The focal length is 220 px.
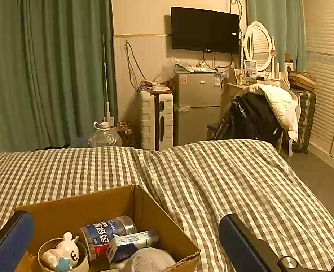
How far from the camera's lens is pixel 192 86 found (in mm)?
1819

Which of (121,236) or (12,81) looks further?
(12,81)

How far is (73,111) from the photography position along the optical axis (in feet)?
6.900

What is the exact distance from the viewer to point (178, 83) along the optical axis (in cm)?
178.8

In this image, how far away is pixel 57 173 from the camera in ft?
1.711

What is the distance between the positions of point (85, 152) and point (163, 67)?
1.615m

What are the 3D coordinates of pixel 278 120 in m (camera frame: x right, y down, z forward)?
(0.619, -0.090, 1.116)

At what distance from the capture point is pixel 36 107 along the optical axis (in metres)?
1.942

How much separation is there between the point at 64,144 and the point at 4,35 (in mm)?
1283

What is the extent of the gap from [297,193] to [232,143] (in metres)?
0.274

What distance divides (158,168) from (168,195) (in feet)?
0.371

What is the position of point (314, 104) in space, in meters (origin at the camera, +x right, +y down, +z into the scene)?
(1.619, -0.353, 2.011)

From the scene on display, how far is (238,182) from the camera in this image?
1.692ft

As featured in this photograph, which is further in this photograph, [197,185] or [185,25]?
[185,25]

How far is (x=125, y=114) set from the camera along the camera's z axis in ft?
7.137

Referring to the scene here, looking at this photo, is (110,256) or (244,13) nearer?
(110,256)

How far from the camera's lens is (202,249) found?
1.089 feet

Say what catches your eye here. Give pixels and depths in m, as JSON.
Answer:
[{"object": "grey rolled sock", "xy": [148, 262], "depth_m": 0.233}, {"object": "blue-labelled can", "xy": [107, 233], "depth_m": 0.304}, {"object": "checked bedspread", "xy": [235, 188], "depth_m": 0.494}, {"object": "small bowl", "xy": [52, 271], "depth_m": 0.238}, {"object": "small carton", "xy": [133, 244], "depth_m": 0.280}]
